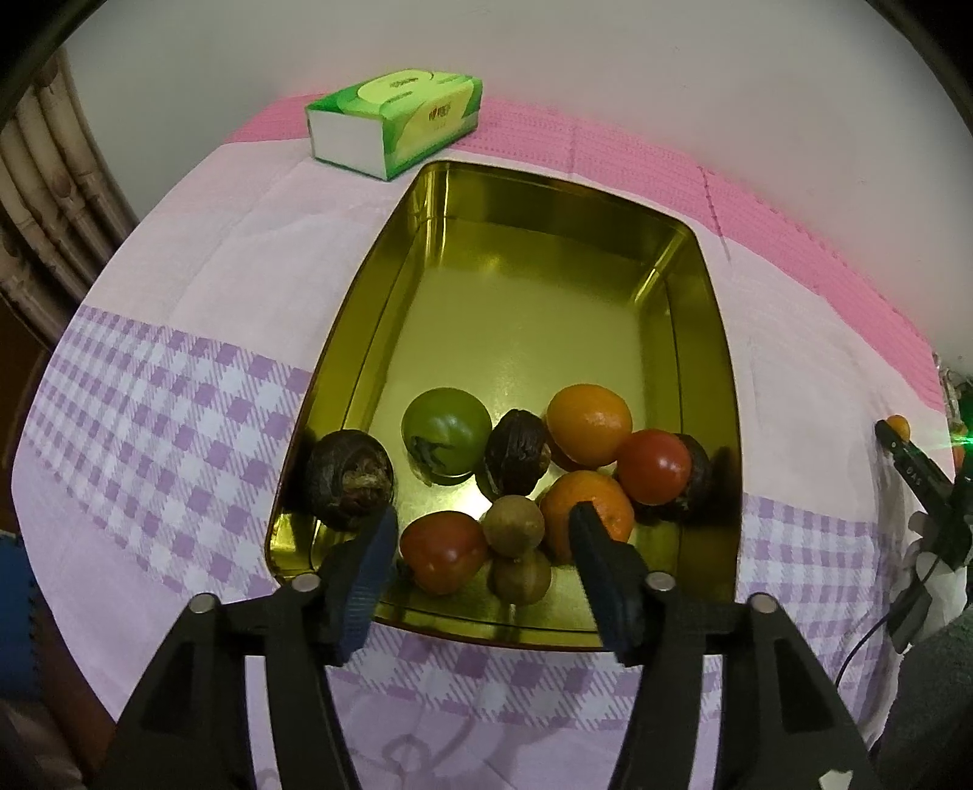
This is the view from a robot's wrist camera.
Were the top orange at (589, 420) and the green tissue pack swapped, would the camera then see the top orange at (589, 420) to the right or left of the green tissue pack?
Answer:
Left.
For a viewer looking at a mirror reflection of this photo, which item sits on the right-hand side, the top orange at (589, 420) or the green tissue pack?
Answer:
The green tissue pack.
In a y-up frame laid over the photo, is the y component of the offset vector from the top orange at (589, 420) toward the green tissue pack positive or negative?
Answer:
Positive.
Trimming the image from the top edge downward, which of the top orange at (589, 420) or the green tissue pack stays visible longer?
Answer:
The top orange.
